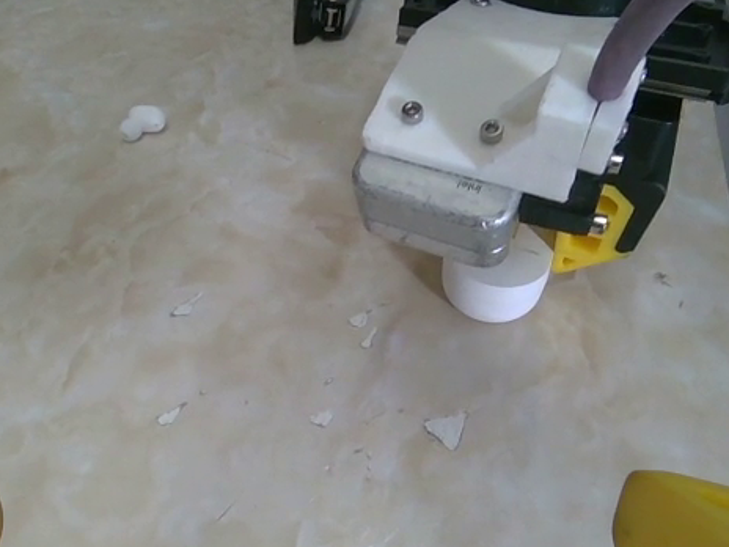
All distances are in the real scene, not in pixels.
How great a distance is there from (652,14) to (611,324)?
0.15m

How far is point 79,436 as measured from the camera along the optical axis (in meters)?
0.21

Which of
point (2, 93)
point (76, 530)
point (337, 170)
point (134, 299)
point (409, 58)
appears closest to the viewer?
point (409, 58)

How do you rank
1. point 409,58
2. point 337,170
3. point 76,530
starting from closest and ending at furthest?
point 409,58 → point 76,530 → point 337,170

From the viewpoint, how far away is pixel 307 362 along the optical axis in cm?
23.4

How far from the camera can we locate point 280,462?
20.4 centimetres

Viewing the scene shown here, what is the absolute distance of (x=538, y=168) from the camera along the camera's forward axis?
14.2cm

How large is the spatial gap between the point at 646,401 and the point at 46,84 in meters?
0.39

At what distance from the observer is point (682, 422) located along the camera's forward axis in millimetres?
221

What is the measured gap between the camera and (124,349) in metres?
0.24

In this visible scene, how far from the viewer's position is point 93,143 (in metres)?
0.34

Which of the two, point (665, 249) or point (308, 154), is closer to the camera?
point (665, 249)

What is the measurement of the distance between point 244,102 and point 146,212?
4.41 inches

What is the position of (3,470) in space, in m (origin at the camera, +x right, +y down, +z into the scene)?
(-0.122, 0.067, 0.197)

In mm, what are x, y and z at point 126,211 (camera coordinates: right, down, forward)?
(-118, -31, 296)

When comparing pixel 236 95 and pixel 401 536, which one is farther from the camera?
pixel 236 95

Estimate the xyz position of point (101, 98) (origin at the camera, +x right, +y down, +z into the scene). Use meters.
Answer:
(-0.167, -0.111, 0.376)

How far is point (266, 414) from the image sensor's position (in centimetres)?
21.7

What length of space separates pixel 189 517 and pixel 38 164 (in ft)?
0.75

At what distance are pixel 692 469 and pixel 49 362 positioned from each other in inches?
9.07

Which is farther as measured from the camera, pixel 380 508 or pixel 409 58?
pixel 380 508

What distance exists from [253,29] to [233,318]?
283 millimetres

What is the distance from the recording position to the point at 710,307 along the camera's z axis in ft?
0.85
